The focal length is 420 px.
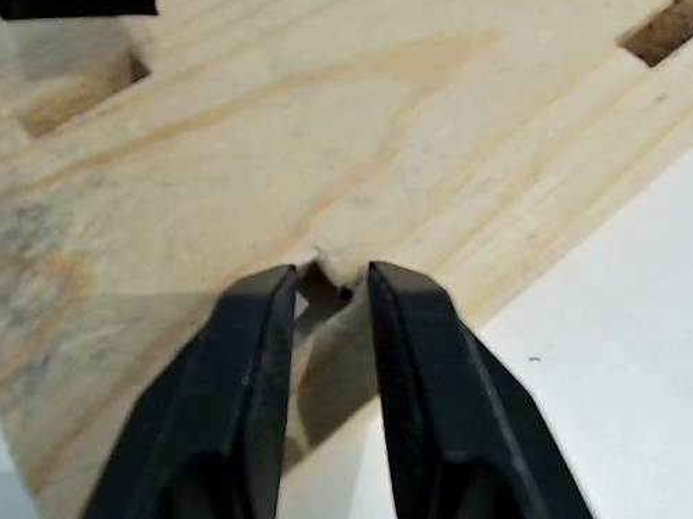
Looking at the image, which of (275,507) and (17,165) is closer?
(275,507)

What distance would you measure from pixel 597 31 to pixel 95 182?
0.150 metres

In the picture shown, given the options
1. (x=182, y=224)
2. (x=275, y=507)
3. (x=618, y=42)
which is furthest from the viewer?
(x=618, y=42)

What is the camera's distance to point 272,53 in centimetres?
12.1

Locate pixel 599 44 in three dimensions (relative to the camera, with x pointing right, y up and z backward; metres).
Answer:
(0.075, 0.064, -0.132)

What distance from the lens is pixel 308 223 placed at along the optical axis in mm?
107

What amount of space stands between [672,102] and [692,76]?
0.012m

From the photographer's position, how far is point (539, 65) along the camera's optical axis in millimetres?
129

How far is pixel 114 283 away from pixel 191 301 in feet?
0.063

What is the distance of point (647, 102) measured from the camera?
0.122m

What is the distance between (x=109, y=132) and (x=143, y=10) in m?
0.031

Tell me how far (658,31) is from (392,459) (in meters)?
0.149

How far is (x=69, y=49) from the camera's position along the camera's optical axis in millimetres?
121

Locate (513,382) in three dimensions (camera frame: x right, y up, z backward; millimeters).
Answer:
(24, -18, -65)

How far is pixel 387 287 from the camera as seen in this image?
0.286 ft

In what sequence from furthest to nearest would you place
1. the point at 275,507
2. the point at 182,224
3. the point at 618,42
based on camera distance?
1. the point at 618,42
2. the point at 182,224
3. the point at 275,507

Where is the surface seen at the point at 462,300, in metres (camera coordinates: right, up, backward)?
(0.027, -0.009, -0.101)

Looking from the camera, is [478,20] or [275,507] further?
[478,20]

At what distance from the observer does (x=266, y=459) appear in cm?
6.7

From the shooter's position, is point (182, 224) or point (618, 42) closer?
point (182, 224)

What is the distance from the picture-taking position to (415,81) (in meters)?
0.126

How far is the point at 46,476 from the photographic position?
8.3cm

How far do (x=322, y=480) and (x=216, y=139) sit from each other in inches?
3.51
